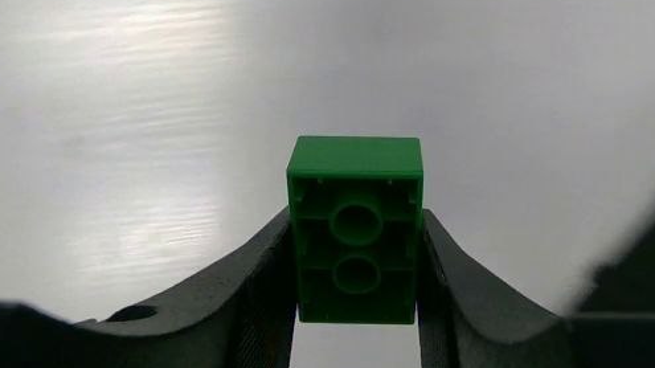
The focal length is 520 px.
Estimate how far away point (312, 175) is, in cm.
11.7
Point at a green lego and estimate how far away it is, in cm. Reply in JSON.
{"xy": [352, 185], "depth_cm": 12.5}
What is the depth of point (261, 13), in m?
0.266
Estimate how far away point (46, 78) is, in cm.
25.3
